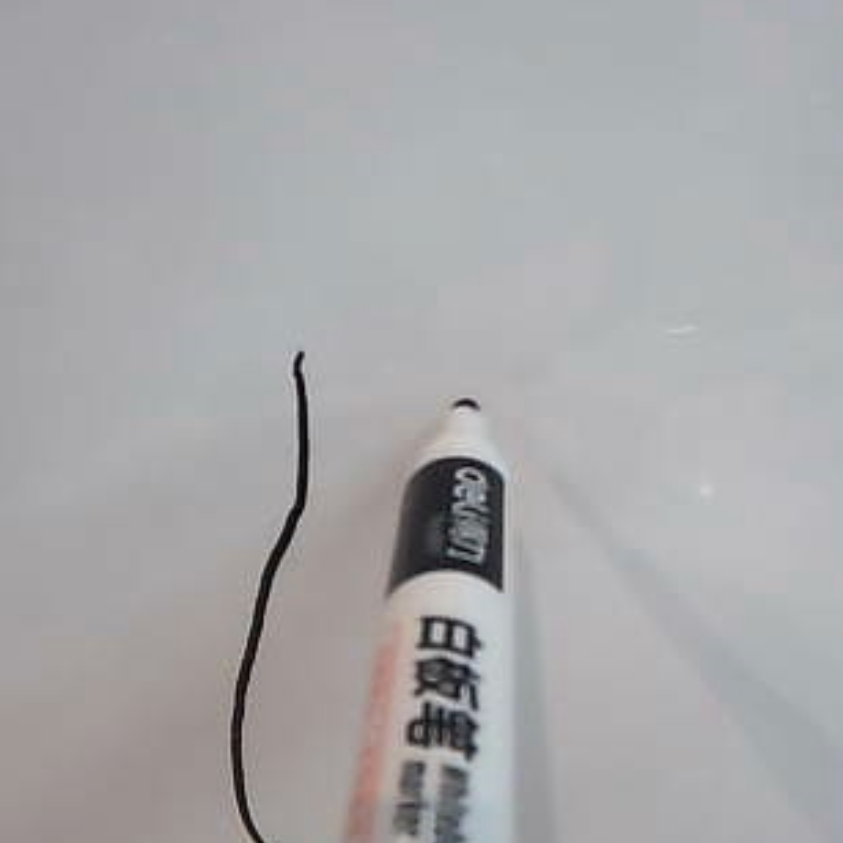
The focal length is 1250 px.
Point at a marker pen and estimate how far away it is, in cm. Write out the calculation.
Pixel: (429, 761)
Opposite edges: (359, 767), (514, 788)
Size in pixels = √((514 − 359)² + (788 − 767)²) = 156 px
Actual size ≈ 1.4 cm
Depth = focal length × actual size / size in pixels = 1250 × 1.4 / 156 = 11.2 cm
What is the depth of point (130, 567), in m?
0.25
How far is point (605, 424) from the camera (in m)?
0.19
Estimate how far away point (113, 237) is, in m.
0.22
